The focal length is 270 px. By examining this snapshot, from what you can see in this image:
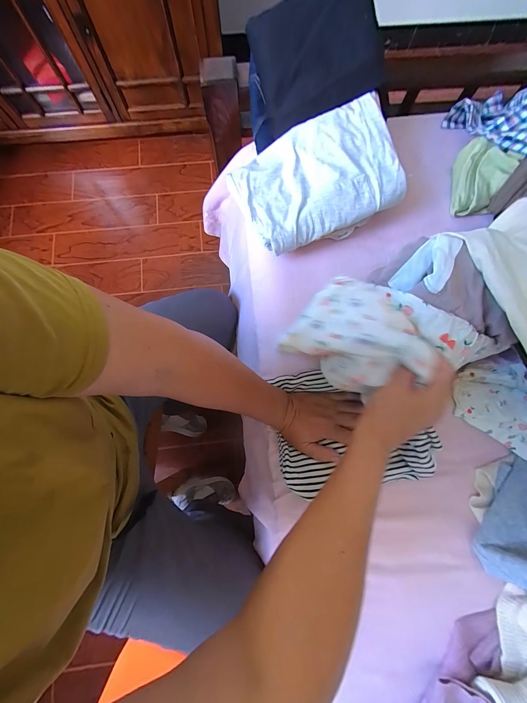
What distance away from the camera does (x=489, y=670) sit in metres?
0.338

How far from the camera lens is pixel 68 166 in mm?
1262

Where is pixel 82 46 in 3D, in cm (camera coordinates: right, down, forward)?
(-67.9, -114.2, 101.2)

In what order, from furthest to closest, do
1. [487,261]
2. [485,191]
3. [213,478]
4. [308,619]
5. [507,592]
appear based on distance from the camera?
[213,478], [485,191], [507,592], [487,261], [308,619]

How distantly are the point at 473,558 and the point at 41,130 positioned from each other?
1.934m

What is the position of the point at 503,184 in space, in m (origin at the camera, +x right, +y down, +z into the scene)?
(0.405, -0.282, 0.456)

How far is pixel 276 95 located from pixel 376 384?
1.599 ft

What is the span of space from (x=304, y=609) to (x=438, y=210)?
0.587 m

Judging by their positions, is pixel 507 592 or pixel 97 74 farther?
pixel 97 74

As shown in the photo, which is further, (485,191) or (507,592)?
(485,191)

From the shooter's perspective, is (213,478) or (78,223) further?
(78,223)

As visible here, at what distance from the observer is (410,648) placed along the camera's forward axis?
1.160 ft

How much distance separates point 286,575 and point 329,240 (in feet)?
1.482

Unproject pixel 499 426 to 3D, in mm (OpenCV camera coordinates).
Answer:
(348, 111, 398)

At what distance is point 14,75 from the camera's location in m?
1.025

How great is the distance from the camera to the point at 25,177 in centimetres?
124.5

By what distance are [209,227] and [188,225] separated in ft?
1.438

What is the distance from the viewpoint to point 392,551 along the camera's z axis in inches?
14.77

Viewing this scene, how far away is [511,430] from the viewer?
398 millimetres

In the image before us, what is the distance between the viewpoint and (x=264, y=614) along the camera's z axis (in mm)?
205

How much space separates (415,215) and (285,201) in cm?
24.1

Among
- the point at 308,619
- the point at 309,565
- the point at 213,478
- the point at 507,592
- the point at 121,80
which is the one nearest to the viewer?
the point at 308,619

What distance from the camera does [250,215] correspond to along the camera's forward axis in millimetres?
427
